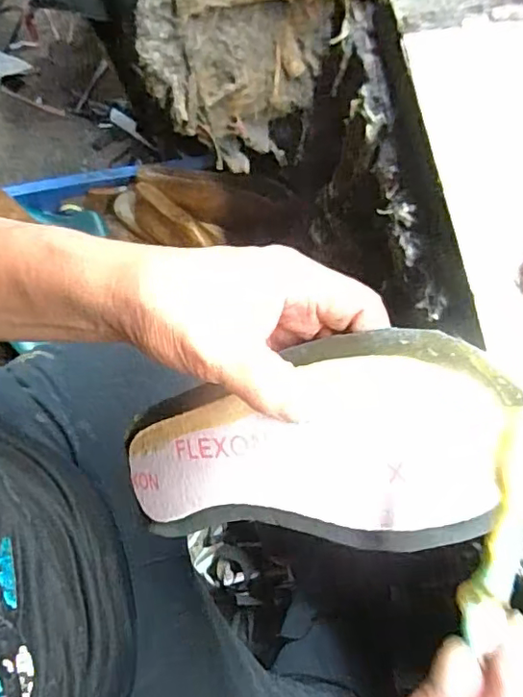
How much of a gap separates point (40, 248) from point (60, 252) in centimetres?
1.2

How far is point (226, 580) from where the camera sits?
0.874 m

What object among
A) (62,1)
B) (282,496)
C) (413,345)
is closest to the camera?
(413,345)

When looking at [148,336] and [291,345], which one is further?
[291,345]

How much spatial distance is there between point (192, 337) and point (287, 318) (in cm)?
5.1

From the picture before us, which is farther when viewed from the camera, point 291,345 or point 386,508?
point 291,345

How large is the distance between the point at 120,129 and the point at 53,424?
0.902 meters

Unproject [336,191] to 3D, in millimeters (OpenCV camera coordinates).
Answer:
(72, -139, 553)

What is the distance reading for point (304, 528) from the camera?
28.5 centimetres

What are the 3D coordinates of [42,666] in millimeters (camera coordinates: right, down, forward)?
(-116, 172, 281)

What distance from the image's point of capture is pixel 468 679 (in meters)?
0.191

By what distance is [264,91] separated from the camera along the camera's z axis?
543 millimetres

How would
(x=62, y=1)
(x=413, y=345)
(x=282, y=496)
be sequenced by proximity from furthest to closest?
1. (x=62, y=1)
2. (x=282, y=496)
3. (x=413, y=345)

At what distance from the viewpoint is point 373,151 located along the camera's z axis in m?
0.461

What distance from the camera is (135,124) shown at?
1.196m

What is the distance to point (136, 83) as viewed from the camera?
4.101 feet

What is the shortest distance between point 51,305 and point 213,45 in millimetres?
291

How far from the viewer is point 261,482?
29.3 cm

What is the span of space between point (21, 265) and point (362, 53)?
12.90 inches

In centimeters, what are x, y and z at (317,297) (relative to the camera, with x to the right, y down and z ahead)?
(2.7, -2.0, 26.7)

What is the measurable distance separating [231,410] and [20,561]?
14.2 cm

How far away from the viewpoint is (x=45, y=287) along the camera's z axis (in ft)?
0.935

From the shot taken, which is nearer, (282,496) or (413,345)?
(413,345)
